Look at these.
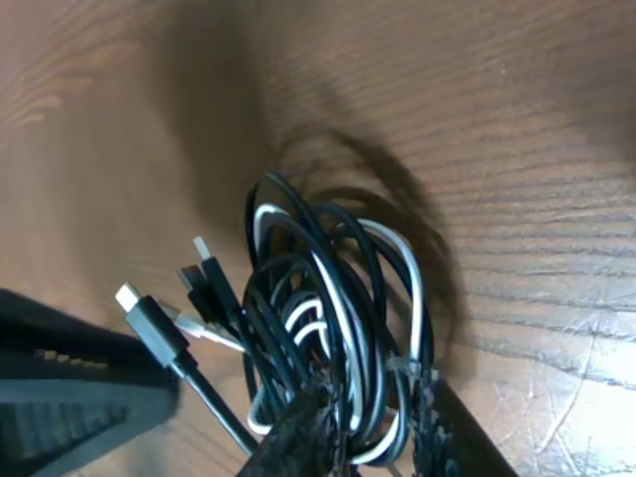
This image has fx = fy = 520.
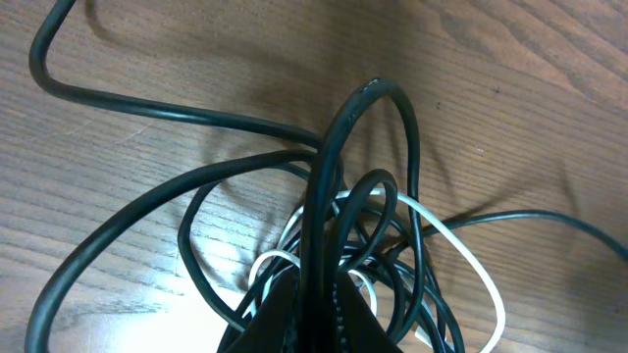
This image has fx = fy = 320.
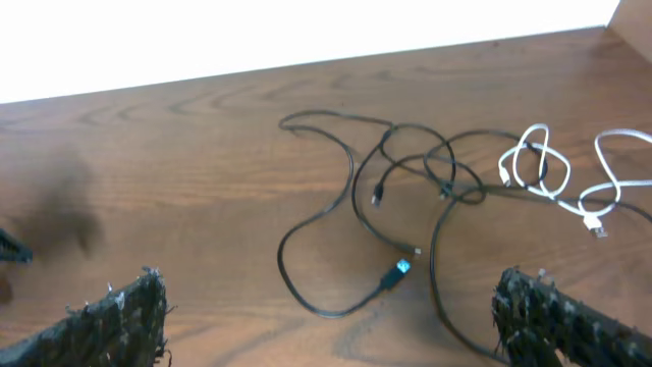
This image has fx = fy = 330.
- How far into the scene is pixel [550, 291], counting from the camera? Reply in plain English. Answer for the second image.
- It's roughly 22 centimetres from the lens.
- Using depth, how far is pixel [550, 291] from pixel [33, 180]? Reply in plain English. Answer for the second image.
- Roughly 31 centimetres.
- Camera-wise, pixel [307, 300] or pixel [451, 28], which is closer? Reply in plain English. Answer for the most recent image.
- I'd say pixel [307, 300].
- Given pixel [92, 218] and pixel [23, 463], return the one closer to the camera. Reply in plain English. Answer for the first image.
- The closer one is pixel [23, 463].
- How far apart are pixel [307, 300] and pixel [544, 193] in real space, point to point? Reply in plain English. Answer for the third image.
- Roughly 34 centimetres in a straight line.
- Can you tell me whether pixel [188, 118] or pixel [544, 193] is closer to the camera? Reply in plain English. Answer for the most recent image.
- I'd say pixel [544, 193].
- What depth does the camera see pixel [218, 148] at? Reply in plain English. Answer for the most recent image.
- Close to 57 centimetres.
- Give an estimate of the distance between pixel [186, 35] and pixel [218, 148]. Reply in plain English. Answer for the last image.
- Straight line: 26 centimetres.
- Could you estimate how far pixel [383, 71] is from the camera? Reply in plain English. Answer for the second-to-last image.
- Around 17 centimetres.
